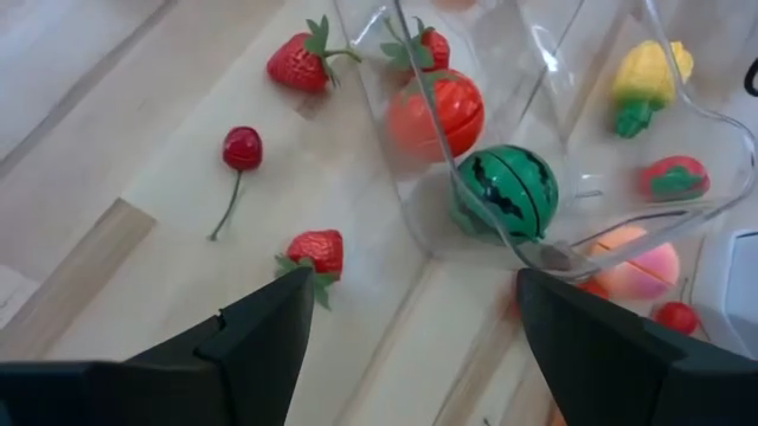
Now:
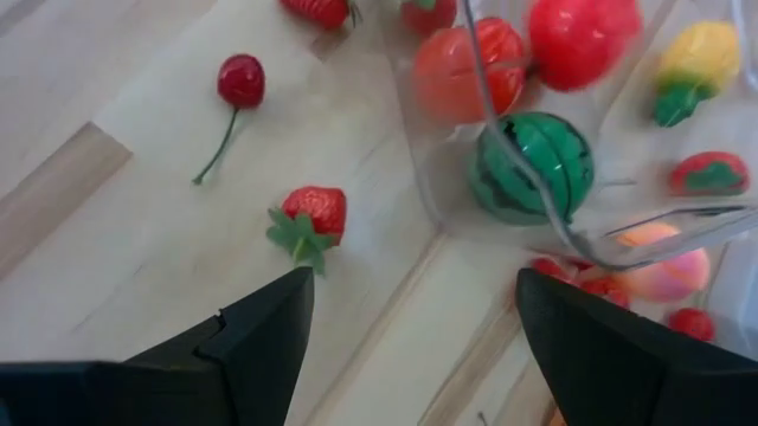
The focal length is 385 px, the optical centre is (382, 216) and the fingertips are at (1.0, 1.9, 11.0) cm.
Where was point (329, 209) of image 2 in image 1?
[327, 250]
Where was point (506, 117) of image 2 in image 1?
[473, 154]
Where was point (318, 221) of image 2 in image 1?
[318, 262]
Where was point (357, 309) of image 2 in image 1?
[361, 335]
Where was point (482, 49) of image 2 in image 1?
[438, 106]
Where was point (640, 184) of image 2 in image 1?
[608, 193]
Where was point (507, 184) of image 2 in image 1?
[481, 213]
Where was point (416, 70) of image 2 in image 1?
[391, 119]
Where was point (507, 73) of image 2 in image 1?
[467, 118]
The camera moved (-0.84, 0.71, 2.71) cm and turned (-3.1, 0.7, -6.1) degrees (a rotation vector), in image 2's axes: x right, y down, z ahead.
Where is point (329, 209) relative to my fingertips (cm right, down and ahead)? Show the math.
Match in image 1: (327, 250)
Lens distortion: small
With the camera's turn undone = (327, 250) rotated by (3.1, -0.7, 6.1) degrees = (320, 223)
Parallax in y = 223 - 209 = 14 px
Pixels from centre = 223 - 216 = 7 px
Depth = (focal length * move down - pixels from centre * move ahead) / parallax = (385 * 0.71 - 7 * 2.71) / 14 = (273.35 - 18.97) / 14 = 254.38 / 14 = 18.2 cm
Right of the camera = (x - centre x) * depth / focal length = (329 - 382) * 18.2 / 385 = -2.5 cm
Down from the camera = (y - centre y) * depth / focal length = (209 - 216) * 18.2 / 385 = -0.3 cm
Offset = (right, down, depth) - fingertips = (-2.5, -0.3, 18.2) - (1.0, 1.9, 11.0) = (-3.5, -2.2, 7.2) cm
Between the fingers? no
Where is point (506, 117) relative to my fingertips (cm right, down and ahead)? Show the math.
Match in image 1: (473, 154)
Lens distortion: small
With the camera's turn undone = (473, 154) rotated by (3.1, -0.7, 6.1) degrees = (476, 143)
Parallax in x = 476 - 506 = -30 px
Pixels from centre = 476 - 382 = 94 px
Depth = (focal length * move right - pixels from centre * move ahead) / parallax = (385 * (-0.84) - 94 * 2.71) / (-30) = (-323.4 - 254.74) / (-30) = -578.14 / (-30) = 19.3 cm
Right of the camera = (x - centre x) * depth / focal length = (506 - 382) * 19.3 / 385 = 6.2 cm
Down from the camera = (y - centre y) * depth / focal length = (117 - 216) * 19.3 / 385 = -5.0 cm
Offset = (right, down, depth) - fingertips = (6.2, -5.0, 19.3) - (1.0, 1.9, 11.0) = (5.2, -6.9, 8.3) cm
Between the fingers? no
